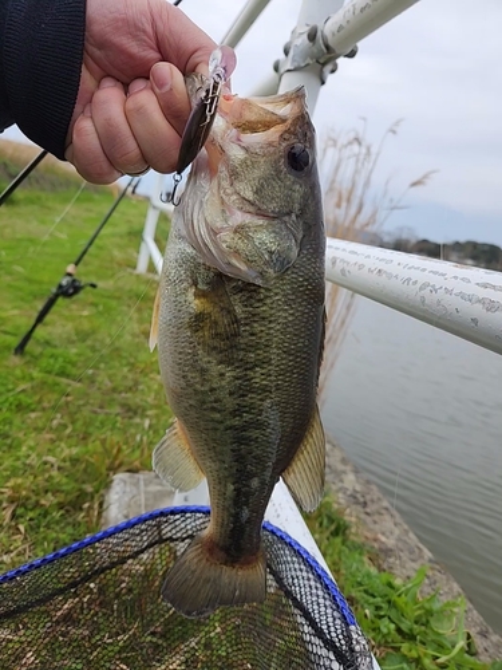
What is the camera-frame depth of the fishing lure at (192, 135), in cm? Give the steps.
Opposite edges: (227, 46), (167, 204)
Actual size across the line of sight ≈ 8.7 cm
Size in pixels = √((227 − 167)² + (204 − 46)²) = 169 px
Focal length ≈ 520 px
Distance = focal length × actual size / size in pixels = 520 × 8.7 / 169 = 26.8 cm
